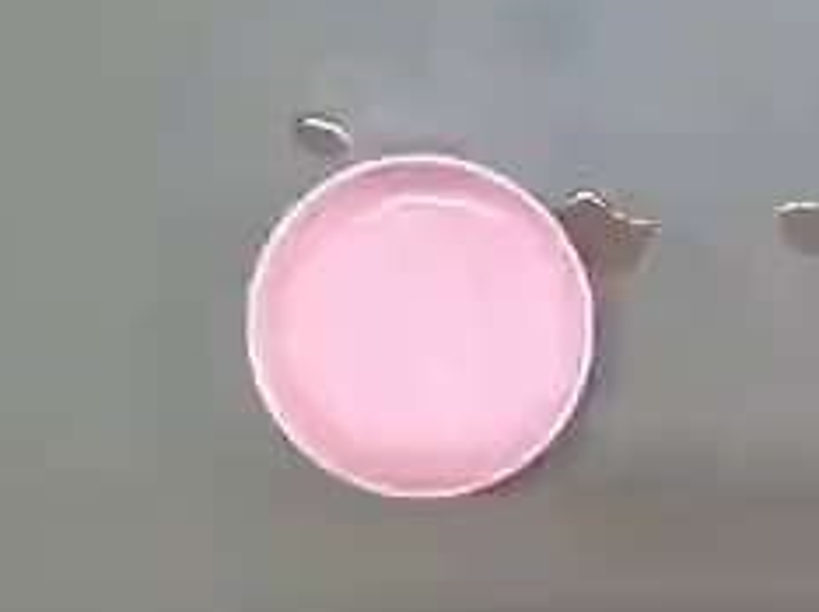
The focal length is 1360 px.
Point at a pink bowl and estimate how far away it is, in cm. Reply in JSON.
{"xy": [414, 288], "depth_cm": 56.0}
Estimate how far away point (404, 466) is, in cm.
55.0
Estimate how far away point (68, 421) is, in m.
0.586
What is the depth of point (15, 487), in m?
0.589
